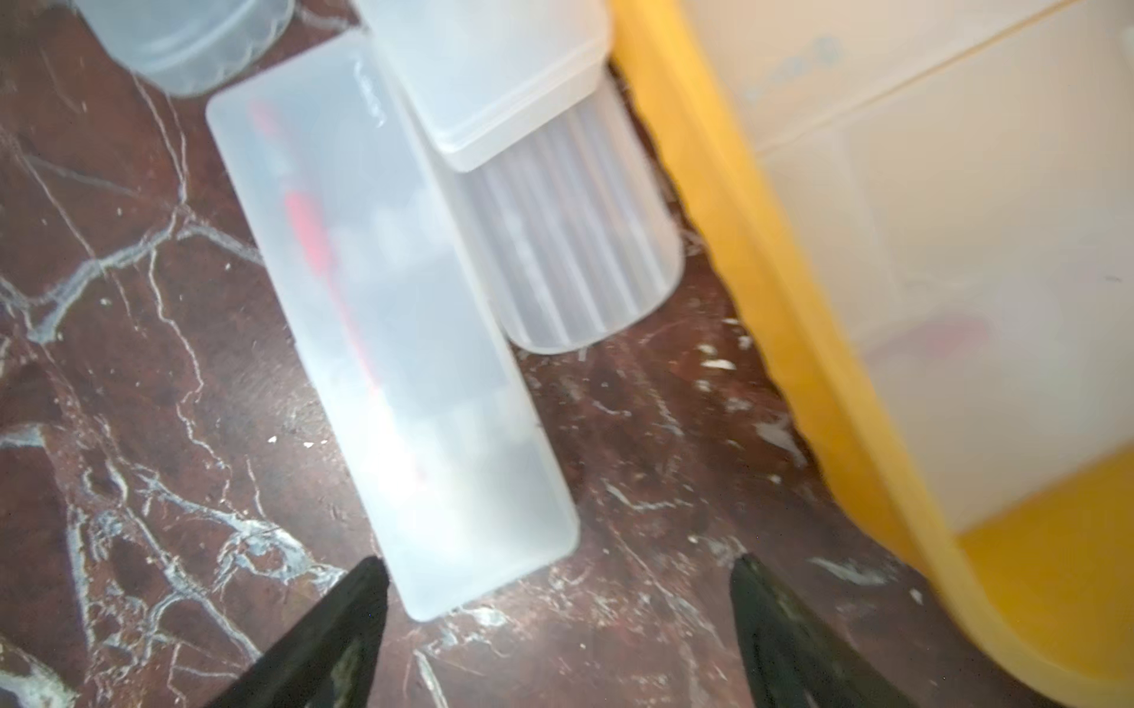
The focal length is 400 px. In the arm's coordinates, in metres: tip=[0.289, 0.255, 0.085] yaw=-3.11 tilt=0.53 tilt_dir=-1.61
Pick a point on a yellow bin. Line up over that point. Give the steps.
Yellow bin: pixel (1013, 527)
Spot straight below the gripper: (553, 507)
Offset right in the picture ~ 0.154 m
Offset up in the picture ~ -0.001 m
Picture right, in the arm's axes = (cos(yaw), sin(yaw)) = (cos(-3.11), sin(-3.11)) = (-1.000, -0.032)
Picture up, in the arm's axes = (-sin(yaw), cos(yaw)) = (0.032, -1.000)
Move = offset right * picture right + offset up * picture up = 0.154 * (-1.000, -0.032) + (-0.001) * (0.032, -1.000) = (-0.154, -0.004) m
Goal = tip + move = (0.289, 0.255) + (-0.154, -0.004) = (0.135, 0.251) m
Distance to move = sqrt((-0.154)**2 + (-0.004)**2) = 0.154 m
Lined up before moving (within 0.02 m)? 0.154 >= 0.02, so no
